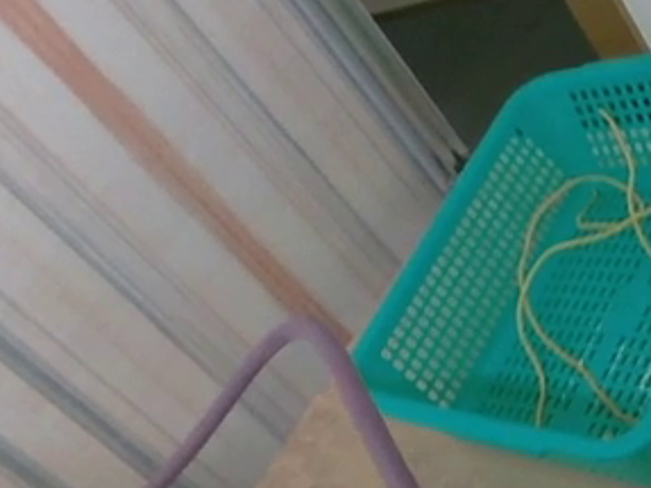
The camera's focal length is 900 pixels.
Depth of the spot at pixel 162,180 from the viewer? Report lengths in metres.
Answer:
about 0.840 metres
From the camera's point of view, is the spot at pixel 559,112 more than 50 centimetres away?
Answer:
yes
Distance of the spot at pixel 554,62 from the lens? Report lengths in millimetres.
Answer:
about 2588 millimetres
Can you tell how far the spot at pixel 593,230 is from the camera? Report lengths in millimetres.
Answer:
about 787 millimetres
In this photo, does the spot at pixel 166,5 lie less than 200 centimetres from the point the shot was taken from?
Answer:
yes
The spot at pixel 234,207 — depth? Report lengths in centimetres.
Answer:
about 89.1 centimetres
